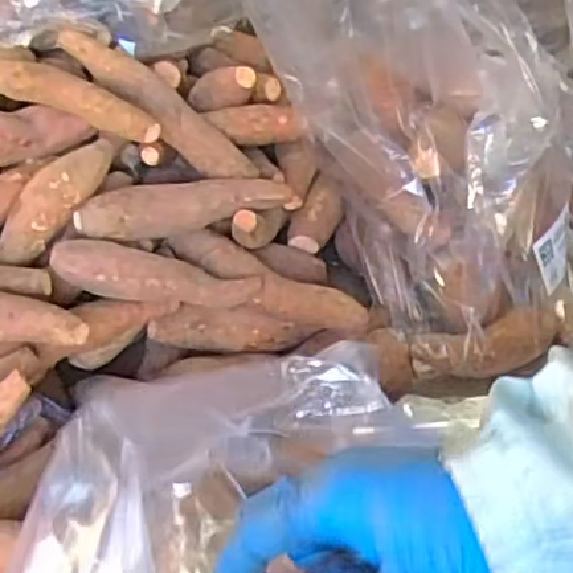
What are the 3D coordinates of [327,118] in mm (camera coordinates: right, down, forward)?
(27, -106, 513)

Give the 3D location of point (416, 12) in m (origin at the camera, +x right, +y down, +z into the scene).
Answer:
(0.090, -0.188, 0.556)

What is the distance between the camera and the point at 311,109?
1.666 ft

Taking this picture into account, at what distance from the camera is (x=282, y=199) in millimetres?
577

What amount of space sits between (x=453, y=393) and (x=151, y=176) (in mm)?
277

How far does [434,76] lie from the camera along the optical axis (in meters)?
0.587

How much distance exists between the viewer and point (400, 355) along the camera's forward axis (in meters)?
0.561

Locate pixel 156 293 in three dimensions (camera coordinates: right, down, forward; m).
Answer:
(-0.083, 0.005, 0.537)

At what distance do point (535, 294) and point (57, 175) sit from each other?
1.096 ft

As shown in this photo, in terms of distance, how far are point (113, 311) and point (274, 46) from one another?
196 millimetres

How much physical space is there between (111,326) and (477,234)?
0.256 meters

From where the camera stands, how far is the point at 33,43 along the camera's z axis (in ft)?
2.082

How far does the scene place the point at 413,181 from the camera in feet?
1.752

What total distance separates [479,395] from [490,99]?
0.209 m

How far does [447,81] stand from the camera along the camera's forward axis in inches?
23.21

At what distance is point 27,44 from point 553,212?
1.361 feet

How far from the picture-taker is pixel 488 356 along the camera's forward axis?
56.0 centimetres

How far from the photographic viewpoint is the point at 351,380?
12.35 inches
